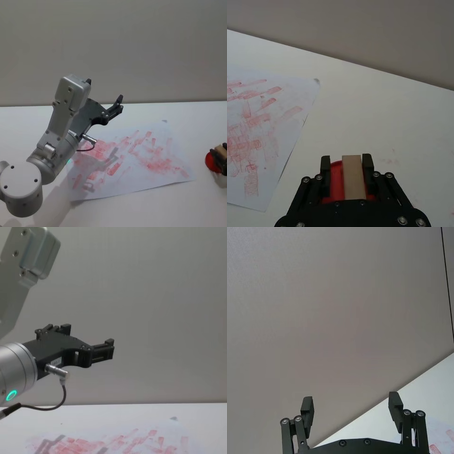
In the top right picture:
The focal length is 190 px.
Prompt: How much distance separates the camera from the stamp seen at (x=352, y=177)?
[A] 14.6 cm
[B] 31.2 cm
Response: [A]

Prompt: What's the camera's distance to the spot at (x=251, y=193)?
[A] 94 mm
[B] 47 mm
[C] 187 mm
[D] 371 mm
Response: [C]

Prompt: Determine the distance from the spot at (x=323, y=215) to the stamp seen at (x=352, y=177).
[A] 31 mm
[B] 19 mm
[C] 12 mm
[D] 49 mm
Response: [D]

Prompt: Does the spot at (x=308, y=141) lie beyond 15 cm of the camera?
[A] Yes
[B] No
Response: [A]

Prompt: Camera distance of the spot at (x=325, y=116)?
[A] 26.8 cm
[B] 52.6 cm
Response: [A]

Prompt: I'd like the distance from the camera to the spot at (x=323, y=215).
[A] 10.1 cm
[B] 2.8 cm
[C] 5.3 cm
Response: [A]

